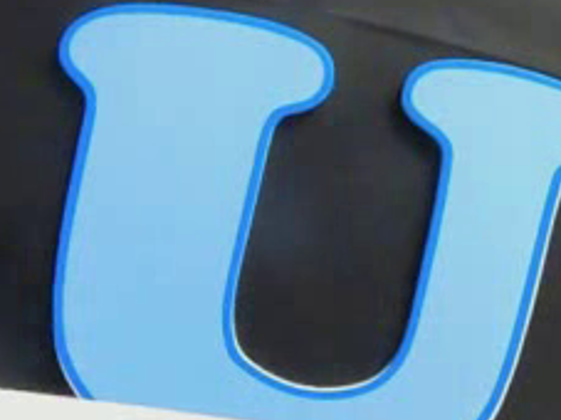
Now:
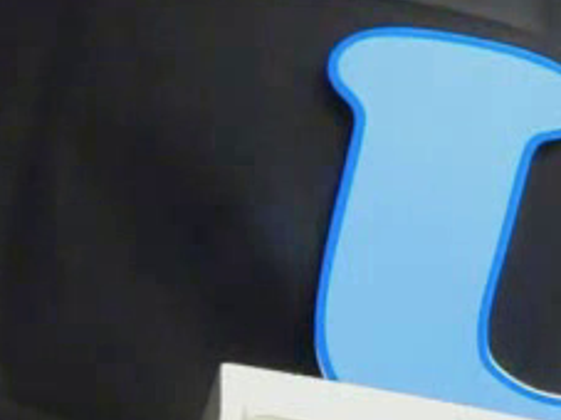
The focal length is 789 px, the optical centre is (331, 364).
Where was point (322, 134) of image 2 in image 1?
[56, 121]
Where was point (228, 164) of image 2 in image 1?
out of view
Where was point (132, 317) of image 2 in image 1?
out of view
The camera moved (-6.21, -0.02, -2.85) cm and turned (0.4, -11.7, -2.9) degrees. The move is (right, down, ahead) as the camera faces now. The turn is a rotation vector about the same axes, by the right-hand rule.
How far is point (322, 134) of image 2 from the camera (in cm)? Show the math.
Same point in image 1: (56, 121)
Lens distortion: too large to triangulate
Depth ≈ 49.3 cm
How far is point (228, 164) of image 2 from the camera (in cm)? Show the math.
Same point in image 1: out of view, so can't triangulate
Depth ≈ 50.6 cm
